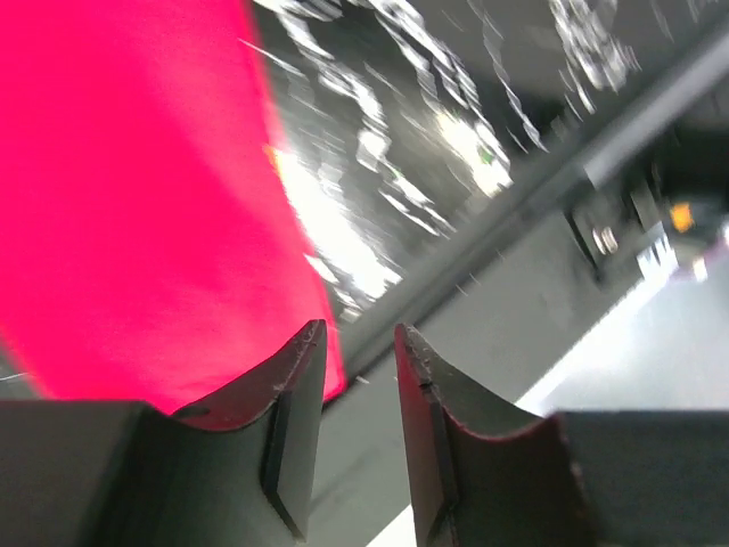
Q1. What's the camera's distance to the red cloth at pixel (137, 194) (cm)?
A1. Roughly 24.1 centimeters

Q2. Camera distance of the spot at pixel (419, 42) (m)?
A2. Roughly 0.269 meters

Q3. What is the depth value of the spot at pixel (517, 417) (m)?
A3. Roughly 0.074 meters

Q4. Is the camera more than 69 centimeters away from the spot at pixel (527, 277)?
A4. No

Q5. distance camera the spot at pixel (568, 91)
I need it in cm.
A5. Roughly 31.1 centimeters

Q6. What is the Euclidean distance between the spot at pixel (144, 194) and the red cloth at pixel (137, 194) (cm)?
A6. Roughly 0.3 centimeters

